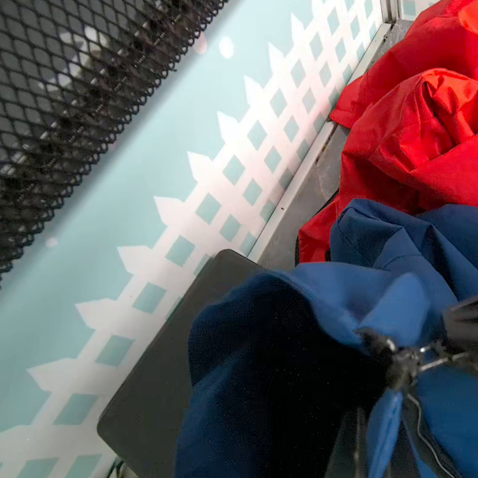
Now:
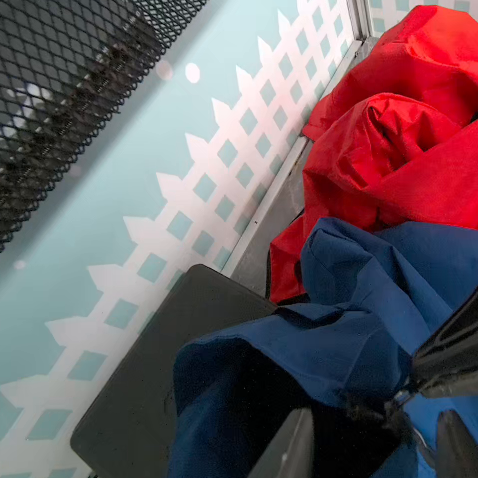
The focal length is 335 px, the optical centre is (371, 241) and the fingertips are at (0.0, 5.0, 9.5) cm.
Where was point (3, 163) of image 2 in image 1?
[56, 117]
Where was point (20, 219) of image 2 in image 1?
[71, 183]
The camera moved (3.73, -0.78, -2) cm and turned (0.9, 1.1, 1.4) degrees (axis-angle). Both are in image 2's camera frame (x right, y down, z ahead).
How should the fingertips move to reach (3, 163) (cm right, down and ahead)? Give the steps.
Same point in image 1: (56, 117)
Lens distortion: small
Without the rotation = (56, 117) rotated by (-0.9, -1.1, -1.4) degrees = (43, 129)
Parallax in x = 43 - 3 = 40 px
Pixels from centre = 43 - 371 = -328 px
Depth = (focal length × move right - pixels from centre × move ahead) / parallax = (335 × 3.73 - (-328) × (-2)) / 40 = (1249.55 - 656) / 40 = 593.55 / 40 = 14.8 cm
Right of the camera ≈ -16.3 cm
Down from the camera ≈ -3.2 cm
From the fingertips = (right, down, depth) - fingertips = (-16.3, -3.2, 14.8) - (0.0, 5.0, 9.5) = (-16.3, -8.2, 5.3) cm
Would closing now pinch that exact spot? no
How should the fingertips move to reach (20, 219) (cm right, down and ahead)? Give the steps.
Same point in image 1: (71, 183)
Lens distortion: small
Without the rotation = (71, 183) rotated by (-0.9, -1.1, -1.4) degrees = (59, 195)
Parallax in x = 59 - 20 = 39 px
Pixels from centre = 59 - 371 = -312 px
Depth = (focal length × move right - pixels from centre × move ahead) / parallax = (335 × 3.73 - (-312) × (-2)) / 39 = (1249.55 - 624) / 39 = 625.55 / 39 = 16.0 cm
Right of the camera = (x - centre x) × depth / focal length = (20 - 371) × 16.0 / 335 = -16.8 cm
Down from the camera = (y - centre y) × depth / focal length = (219 - 241) × 16.0 / 335 = -1.1 cm
From the fingertips = (right, down, depth) - fingertips = (-16.8, -1.1, 16.0) - (0.0, 5.0, 9.5) = (-16.8, -6.1, 6.5) cm
Would closing now pinch that exact spot? no
